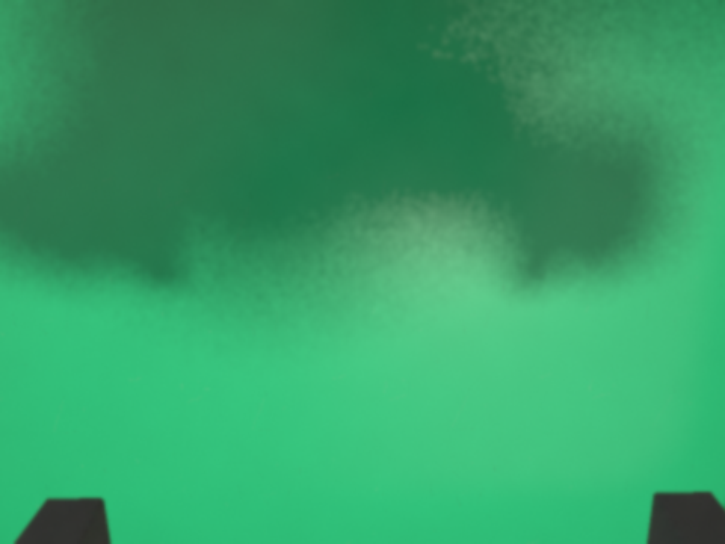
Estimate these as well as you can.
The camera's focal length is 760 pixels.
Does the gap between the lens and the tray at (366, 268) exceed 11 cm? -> yes
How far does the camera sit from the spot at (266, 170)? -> 19.2 cm
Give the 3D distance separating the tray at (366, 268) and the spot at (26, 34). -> 9.9 cm
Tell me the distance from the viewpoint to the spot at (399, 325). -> 20.7 cm
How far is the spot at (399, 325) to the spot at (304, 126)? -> 5.9 cm
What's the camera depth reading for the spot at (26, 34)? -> 18.1 cm
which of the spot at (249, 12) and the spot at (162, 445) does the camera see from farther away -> the spot at (162, 445)
